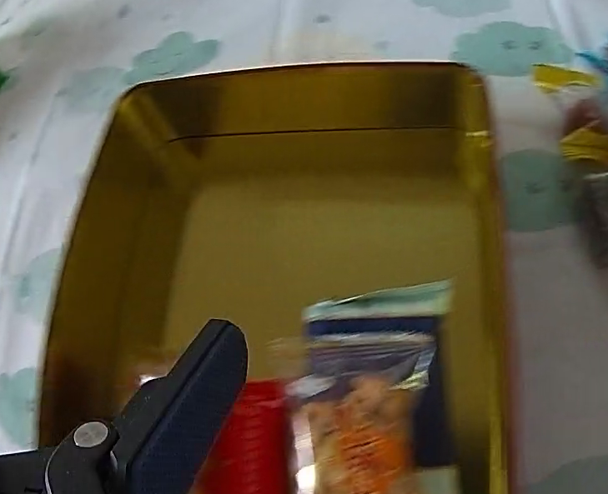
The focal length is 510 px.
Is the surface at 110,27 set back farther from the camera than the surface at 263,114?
yes
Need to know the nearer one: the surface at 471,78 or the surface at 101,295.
surface at 471,78
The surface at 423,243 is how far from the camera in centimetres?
22.0
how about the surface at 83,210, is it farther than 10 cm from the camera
yes
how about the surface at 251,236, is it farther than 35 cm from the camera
no
